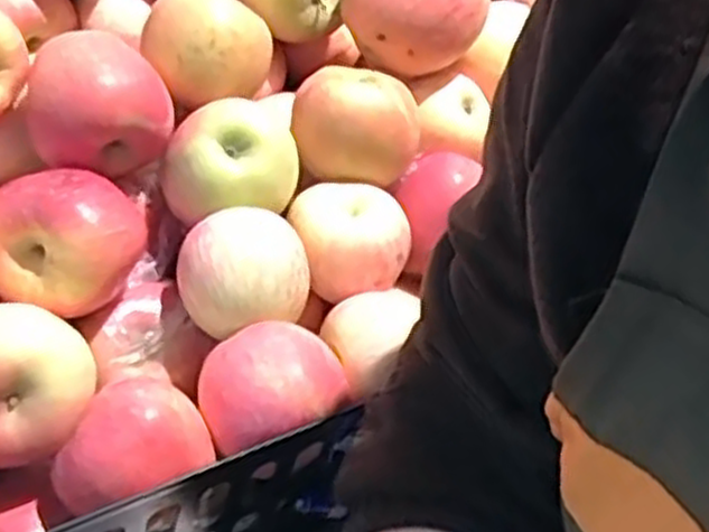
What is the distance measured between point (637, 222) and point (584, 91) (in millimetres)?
38

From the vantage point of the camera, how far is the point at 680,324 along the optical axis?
0.242 m

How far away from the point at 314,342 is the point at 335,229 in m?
0.081

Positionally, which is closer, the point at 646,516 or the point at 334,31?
the point at 646,516

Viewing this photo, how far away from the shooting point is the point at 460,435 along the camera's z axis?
349 millimetres

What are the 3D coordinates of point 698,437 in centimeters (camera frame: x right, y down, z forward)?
(9.4, 4.7, 24.4)

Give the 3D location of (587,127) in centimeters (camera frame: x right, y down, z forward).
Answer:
(6.3, -3.7, 23.9)

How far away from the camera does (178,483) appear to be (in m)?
0.394

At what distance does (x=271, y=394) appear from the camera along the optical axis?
42.1cm

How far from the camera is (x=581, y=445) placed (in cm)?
27.8

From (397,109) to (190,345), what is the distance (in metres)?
0.184

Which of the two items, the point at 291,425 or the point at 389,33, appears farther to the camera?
the point at 389,33

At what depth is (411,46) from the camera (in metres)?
0.541

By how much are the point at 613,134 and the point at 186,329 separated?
0.998 ft

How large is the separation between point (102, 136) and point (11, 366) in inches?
5.43

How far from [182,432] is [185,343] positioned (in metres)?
0.084

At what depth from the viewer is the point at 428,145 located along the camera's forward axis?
1.854ft

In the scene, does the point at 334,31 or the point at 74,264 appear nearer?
the point at 74,264

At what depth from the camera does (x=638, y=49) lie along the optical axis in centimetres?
22.9

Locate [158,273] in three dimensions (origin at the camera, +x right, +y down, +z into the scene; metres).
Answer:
(-0.113, 0.004, 0.514)

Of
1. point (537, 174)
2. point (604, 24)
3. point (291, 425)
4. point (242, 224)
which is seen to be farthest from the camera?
point (242, 224)

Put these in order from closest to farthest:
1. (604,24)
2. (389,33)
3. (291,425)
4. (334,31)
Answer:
1. (604,24)
2. (291,425)
3. (389,33)
4. (334,31)

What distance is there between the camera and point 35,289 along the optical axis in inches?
17.09
